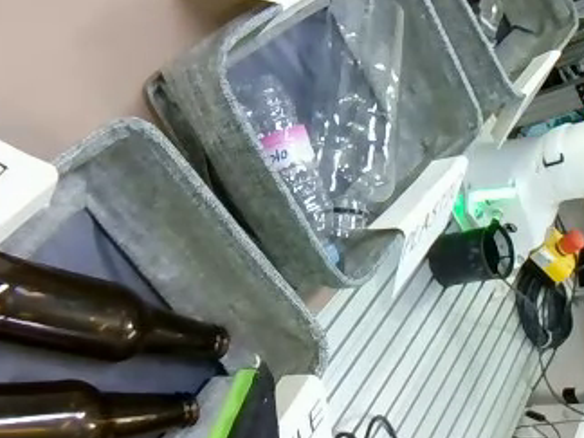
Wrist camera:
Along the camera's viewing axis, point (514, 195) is 955 millimeters out.
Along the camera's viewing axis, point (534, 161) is 922 millimeters out.
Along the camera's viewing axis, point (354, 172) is 652 millimeters out.
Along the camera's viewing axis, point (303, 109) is 623 millimeters out.
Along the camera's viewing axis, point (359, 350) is 813 millimeters out.
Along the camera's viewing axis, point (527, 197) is 953 millimeters out.
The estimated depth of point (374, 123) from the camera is 683 millimeters.
